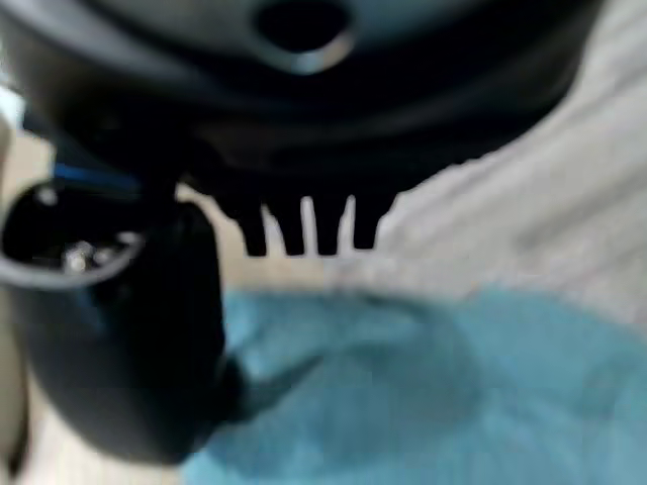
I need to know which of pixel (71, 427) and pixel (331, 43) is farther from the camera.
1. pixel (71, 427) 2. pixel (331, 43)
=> 1
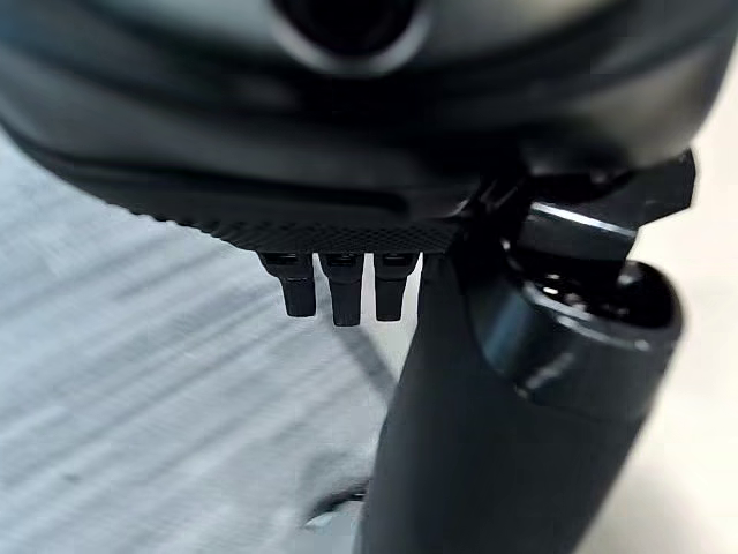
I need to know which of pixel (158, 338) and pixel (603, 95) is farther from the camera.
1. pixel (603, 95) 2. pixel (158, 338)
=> 2
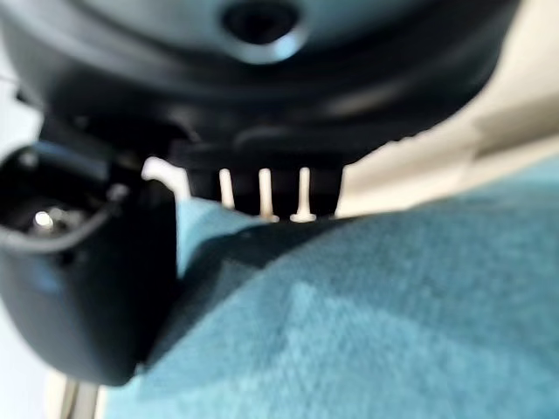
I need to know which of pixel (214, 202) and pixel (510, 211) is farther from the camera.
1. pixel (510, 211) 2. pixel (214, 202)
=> 2
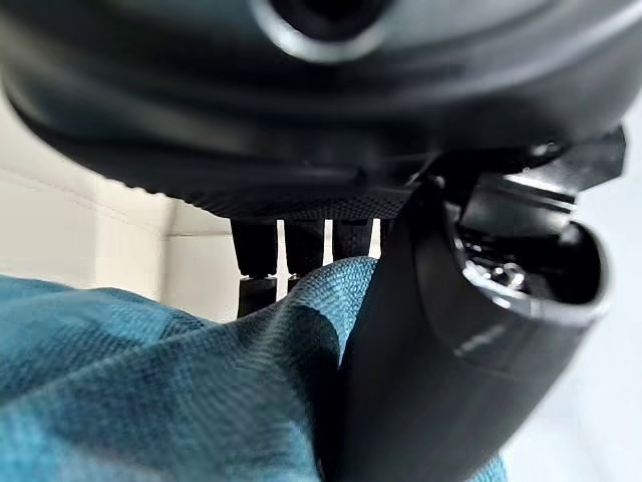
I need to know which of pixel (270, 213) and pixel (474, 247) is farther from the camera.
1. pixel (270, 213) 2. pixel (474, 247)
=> 1
